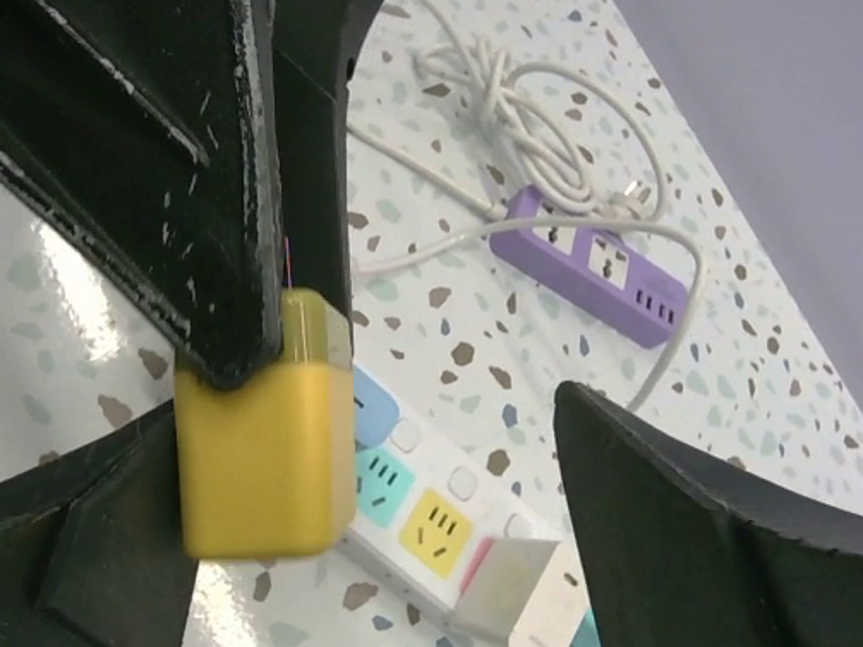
Q: Taking error as where the robot ended minus where it should be, in image x increasing rightward: if it should be at the purple power strip at x=584, y=265 but ended at the white power strip at x=433, y=508, is the error negative or positive?
A) negative B) positive
A: A
Q: If someone who confuses left with right were asked to point at the object on the left here, which would they point at, the yellow plug at x=265, y=445 or the white power strip at x=433, y=508?
A) the white power strip B) the yellow plug
A: A
Q: If the purple power strip at x=584, y=265 is struck on the side facing toward the yellow plug at x=265, y=445, which way does it get knocked from the camera's view, right or left?
A) right B) left
A: A
Q: If a lamp at the camera lit two equally pale objects, which would get more light, the yellow plug at x=265, y=445 or the white power strip at x=433, y=508?
A) the yellow plug B) the white power strip
A: A
